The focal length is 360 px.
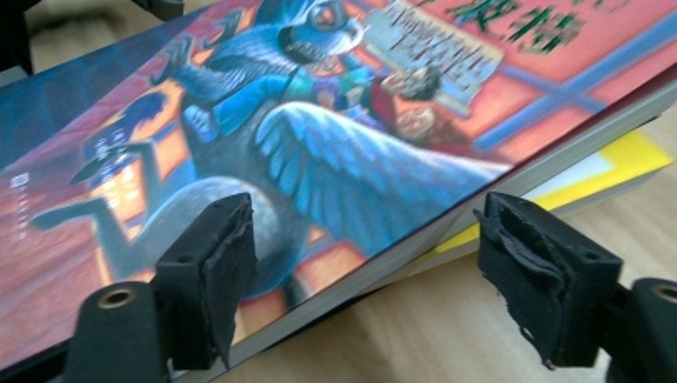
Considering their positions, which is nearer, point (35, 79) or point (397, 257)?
point (397, 257)

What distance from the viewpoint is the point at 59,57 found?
0.984 feet

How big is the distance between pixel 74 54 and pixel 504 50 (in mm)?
334

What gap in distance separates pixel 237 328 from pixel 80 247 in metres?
0.070

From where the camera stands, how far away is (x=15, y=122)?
0.153 metres

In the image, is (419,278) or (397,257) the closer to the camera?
(397,257)

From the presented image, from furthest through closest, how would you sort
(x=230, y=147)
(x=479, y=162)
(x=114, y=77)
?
1. (x=114, y=77)
2. (x=230, y=147)
3. (x=479, y=162)

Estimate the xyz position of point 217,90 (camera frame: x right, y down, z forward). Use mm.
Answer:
(-50, -42, 150)

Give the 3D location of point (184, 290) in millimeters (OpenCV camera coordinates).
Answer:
(-27, 17, 63)

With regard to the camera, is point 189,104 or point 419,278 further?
point 419,278

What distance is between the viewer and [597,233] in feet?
0.564

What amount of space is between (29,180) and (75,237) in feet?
0.125

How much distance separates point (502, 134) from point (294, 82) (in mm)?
82

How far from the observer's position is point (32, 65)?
0.301m

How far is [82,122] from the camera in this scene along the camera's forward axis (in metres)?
0.148

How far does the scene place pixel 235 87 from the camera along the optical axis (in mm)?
150

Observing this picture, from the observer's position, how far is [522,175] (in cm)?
11.1

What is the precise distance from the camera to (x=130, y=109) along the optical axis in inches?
5.91

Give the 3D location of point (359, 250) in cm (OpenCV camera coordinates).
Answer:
(0.6, 1.7, 10.2)

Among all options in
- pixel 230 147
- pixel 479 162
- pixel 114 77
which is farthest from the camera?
pixel 114 77

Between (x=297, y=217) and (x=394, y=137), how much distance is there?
0.139 feet

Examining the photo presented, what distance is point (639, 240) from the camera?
169 mm

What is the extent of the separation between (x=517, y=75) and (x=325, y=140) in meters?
0.070
